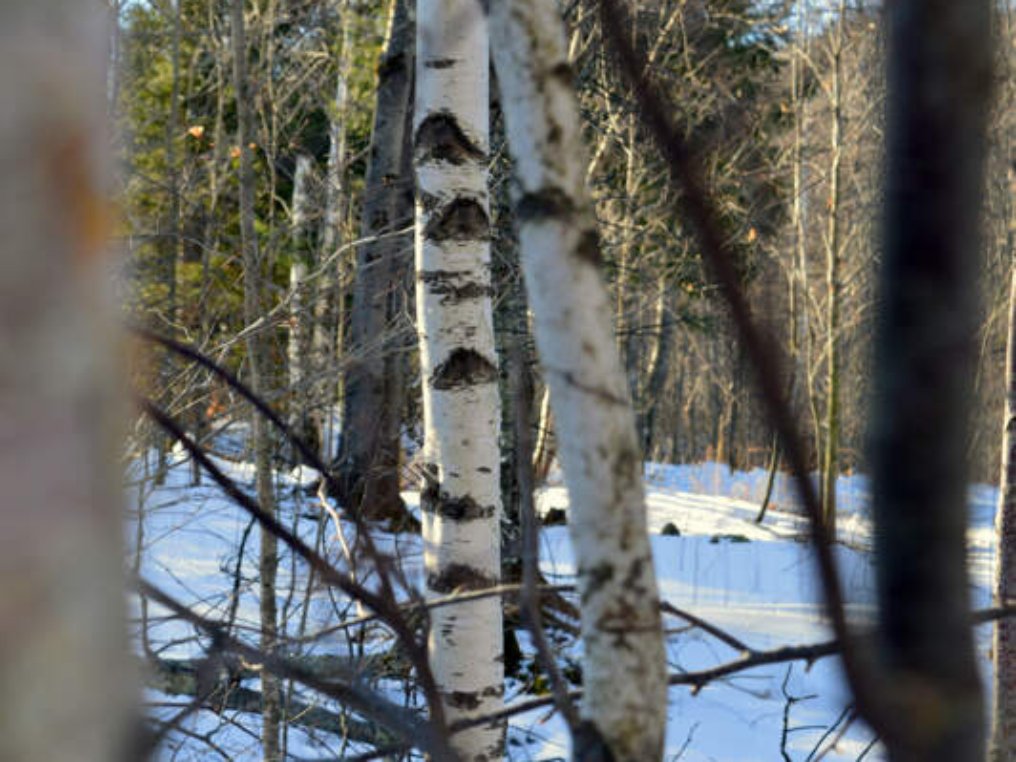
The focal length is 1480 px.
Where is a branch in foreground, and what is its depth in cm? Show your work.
Position in the image: (323, 568)
Opposite edges: (144, 400), (445, 743)
Size in pixels = √((445 − 144)² + (743 − 400)²) = 456 px
True size ≈ 77.4 cm
Distance = focal length × true size ÷ size in pixels = 1480 × 77.4 ÷ 456 = 251.2 cm
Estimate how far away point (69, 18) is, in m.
1.947
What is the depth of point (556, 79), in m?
2.264
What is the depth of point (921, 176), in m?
2.051
